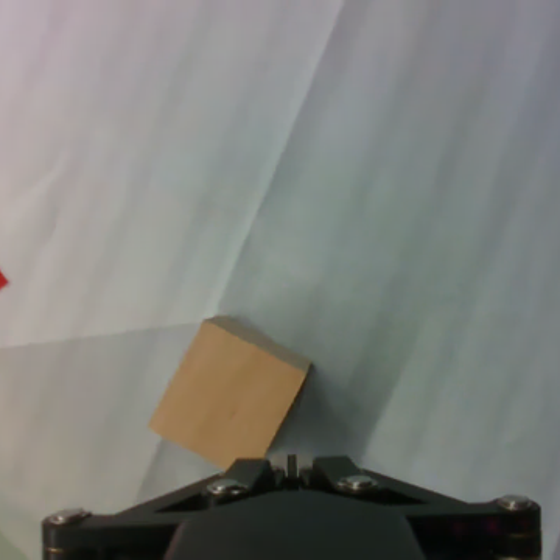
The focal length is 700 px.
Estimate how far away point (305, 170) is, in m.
0.401
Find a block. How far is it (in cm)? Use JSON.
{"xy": [232, 389], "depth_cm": 34.2}
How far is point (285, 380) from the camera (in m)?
0.342
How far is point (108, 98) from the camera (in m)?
0.404
